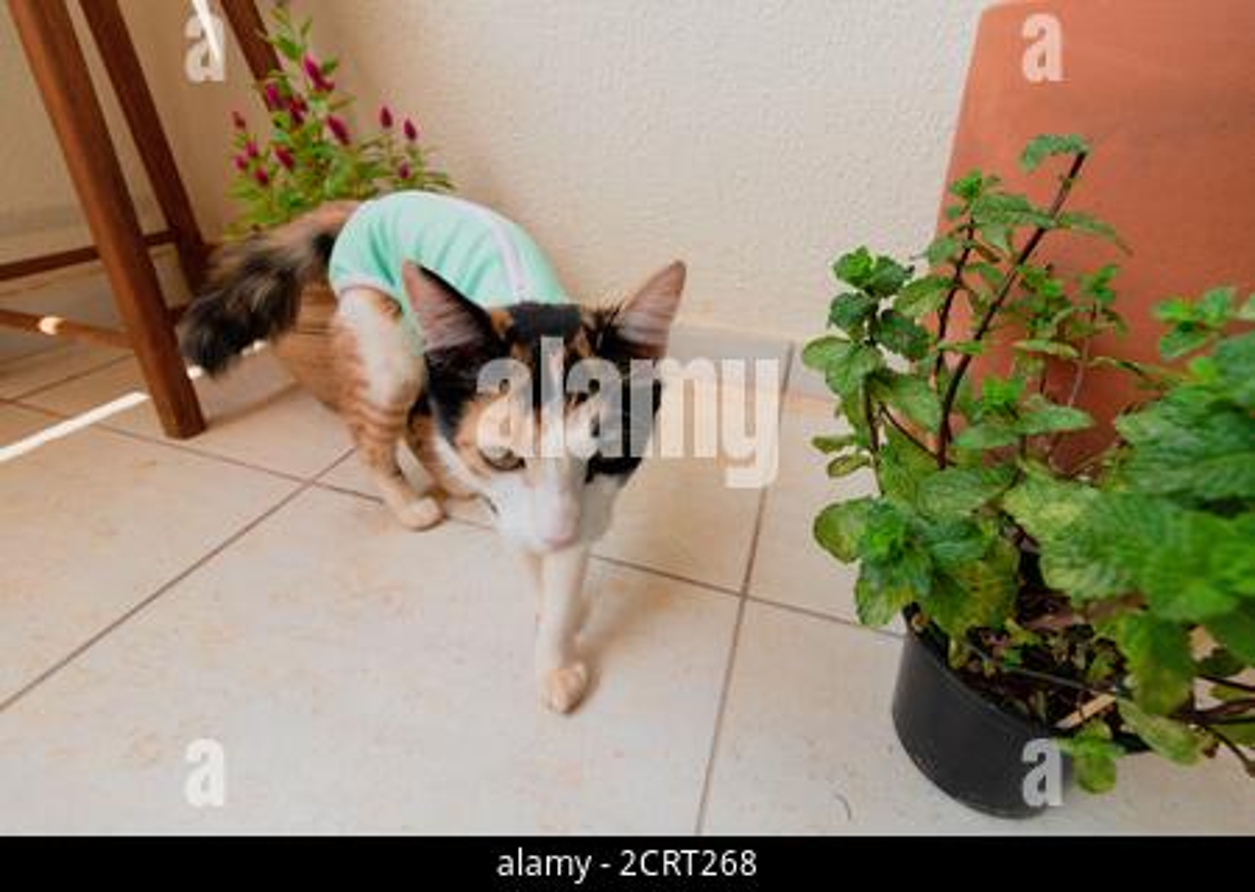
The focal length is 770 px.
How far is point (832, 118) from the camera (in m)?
0.65
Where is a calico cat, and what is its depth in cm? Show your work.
Pixel: (428, 366)
Endpoints: (266, 232), (612, 505)
Size in the image = sqrt((612 - 266)^2 + (505 - 232)^2) = 441 px
Physical size: about 27.5 cm
Distance from the camera = focal length * physical size / size in the image = 770 * 27.5 / 441 = 48.0 cm
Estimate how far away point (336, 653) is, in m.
0.46
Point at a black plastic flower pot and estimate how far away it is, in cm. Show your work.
Pixel: (966, 737)
Endpoints: (899, 664), (1038, 812)
Size in the image = sqrt((1038 - 899)^2 + (812 - 664)^2) = 203 px
Physical size: about 9.9 cm
Distance from the camera = focal length * physical size / size in the image = 770 * 9.9 / 203 = 37.6 cm
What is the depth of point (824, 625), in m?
0.50
